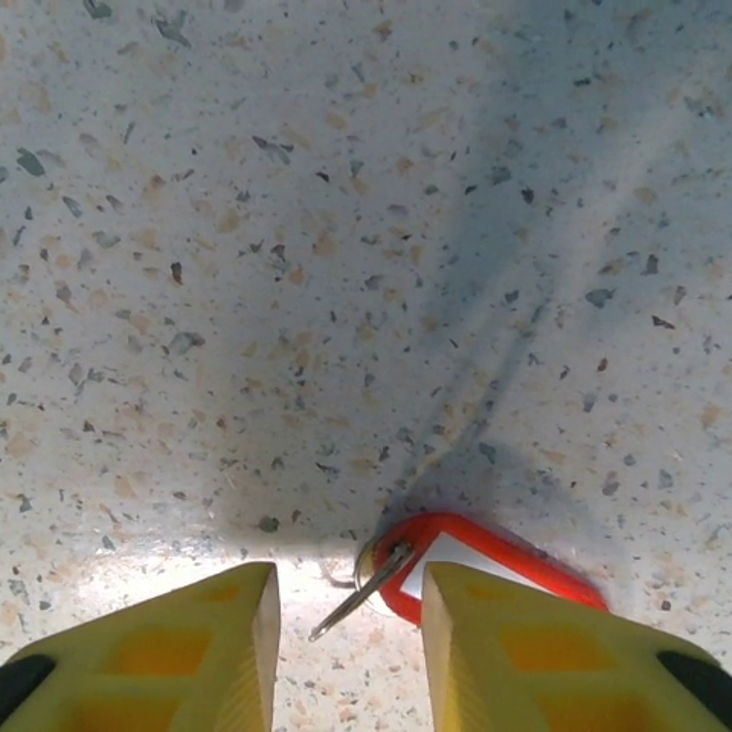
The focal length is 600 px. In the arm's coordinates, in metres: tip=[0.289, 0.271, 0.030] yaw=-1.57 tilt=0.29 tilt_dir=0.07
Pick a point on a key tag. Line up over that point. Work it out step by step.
Key tag: at (439, 537)
Spot straight below the gripper: (352, 542)
Offset right in the image ≈ 0.016 m
Offset up in the image ≈ 0.002 m
Image right, in the arm's axes = (cos(yaw), sin(yaw)) = (cos(-1.57), sin(-1.57)) = (0.001, -1.000)
Image up, in the arm's axes = (-sin(yaw), cos(yaw)) = (1.000, 0.001)
Move = offset right · image right + offset up · image up = 0.016 · (0.001, -1.000) + 0.002 · (1.000, 0.001) = (0.002, -0.016) m
New position = tip + move = (0.289, 0.271) + (0.002, -0.016) = (0.291, 0.255) m
Length of the move = √(0.002² + (-0.016)²) = 0.016 m
Lined up to begin with (within 0.02 m)? 0.016 < 0.02, so yes
